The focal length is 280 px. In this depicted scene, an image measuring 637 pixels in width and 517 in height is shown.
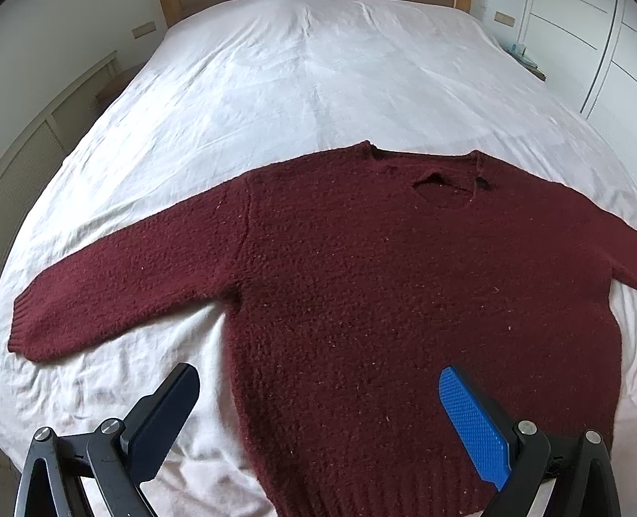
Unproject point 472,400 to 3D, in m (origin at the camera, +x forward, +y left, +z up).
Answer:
(0.079, -0.054, -0.048)

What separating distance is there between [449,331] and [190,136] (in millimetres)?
488

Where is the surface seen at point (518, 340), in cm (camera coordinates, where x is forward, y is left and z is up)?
(23.1, -20.6, -7.9)

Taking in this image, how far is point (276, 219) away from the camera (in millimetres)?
317

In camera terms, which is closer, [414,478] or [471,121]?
[414,478]

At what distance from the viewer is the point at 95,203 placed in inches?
14.52

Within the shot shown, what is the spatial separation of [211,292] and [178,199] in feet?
0.568

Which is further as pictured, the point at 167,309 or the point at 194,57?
the point at 194,57

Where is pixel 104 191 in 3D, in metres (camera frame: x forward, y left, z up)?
(0.380, 0.367, 0.124)

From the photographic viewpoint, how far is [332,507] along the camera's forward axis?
16.9cm

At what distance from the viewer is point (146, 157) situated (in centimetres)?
41.5

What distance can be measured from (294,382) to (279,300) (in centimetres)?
7.7

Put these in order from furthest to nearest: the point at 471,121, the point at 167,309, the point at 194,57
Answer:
1. the point at 194,57
2. the point at 471,121
3. the point at 167,309

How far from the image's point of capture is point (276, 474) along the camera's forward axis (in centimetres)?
18.4

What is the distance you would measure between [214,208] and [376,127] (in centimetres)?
27.8

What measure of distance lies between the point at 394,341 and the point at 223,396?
16.2 cm

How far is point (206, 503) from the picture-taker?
0.564 feet

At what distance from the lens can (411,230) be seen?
30.1 centimetres

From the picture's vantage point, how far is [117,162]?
0.422 meters

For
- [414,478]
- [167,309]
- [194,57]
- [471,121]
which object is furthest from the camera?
[194,57]

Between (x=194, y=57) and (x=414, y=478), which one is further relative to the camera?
(x=194, y=57)

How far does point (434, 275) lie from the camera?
27.3cm

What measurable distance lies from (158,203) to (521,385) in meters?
0.493
